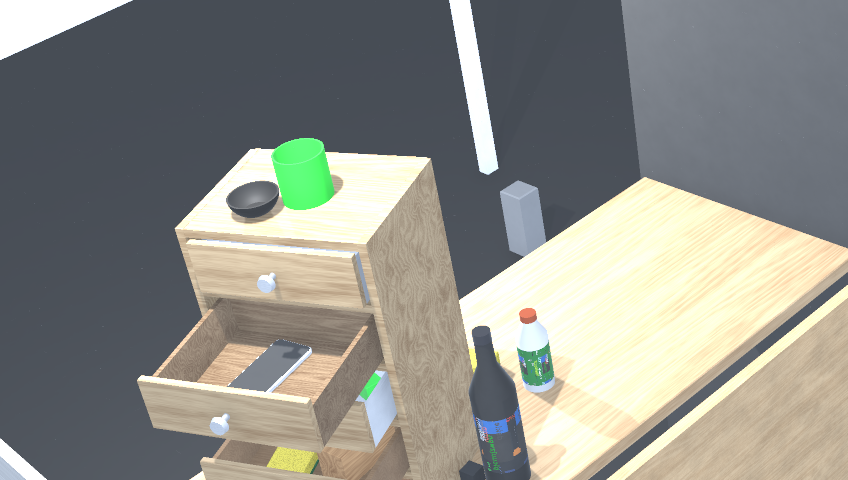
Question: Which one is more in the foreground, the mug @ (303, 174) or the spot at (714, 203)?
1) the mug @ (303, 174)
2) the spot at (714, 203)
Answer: 1) the mug @ (303, 174)

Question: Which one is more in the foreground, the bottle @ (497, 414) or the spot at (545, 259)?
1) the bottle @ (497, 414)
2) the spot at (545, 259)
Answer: 1) the bottle @ (497, 414)

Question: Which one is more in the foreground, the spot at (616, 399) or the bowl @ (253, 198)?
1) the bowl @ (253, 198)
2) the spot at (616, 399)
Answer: 1) the bowl @ (253, 198)

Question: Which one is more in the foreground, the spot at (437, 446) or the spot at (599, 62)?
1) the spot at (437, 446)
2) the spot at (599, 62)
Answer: 1) the spot at (437, 446)

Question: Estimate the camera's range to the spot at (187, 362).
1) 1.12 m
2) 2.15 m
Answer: 2) 2.15 m

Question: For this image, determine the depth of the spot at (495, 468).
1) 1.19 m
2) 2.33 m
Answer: 2) 2.33 m

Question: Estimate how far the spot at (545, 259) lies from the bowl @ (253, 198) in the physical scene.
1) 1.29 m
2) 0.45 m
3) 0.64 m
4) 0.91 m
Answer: 4) 0.91 m

